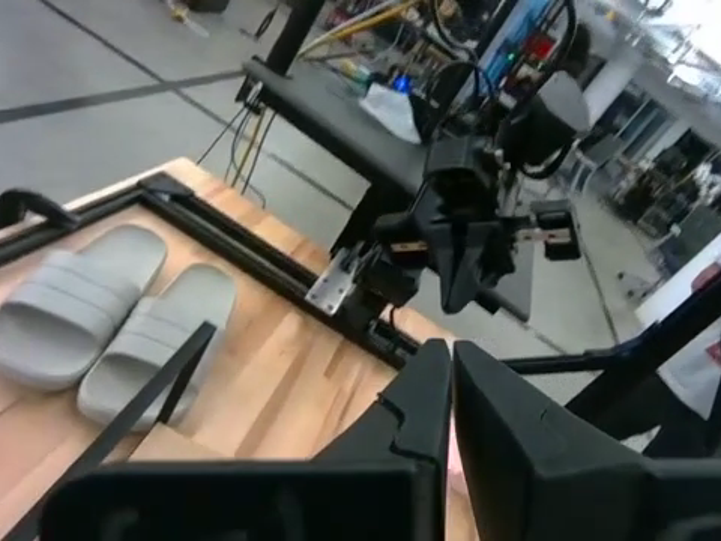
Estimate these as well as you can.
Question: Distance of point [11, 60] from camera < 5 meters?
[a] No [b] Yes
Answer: [b]

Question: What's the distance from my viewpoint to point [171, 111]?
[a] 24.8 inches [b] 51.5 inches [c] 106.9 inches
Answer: [c]

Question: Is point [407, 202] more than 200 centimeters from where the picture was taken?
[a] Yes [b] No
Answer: [b]

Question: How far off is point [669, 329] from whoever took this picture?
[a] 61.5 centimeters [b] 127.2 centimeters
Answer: [a]

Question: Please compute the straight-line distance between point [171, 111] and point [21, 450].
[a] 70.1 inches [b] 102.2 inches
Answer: [b]

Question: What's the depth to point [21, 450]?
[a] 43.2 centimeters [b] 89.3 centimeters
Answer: [a]

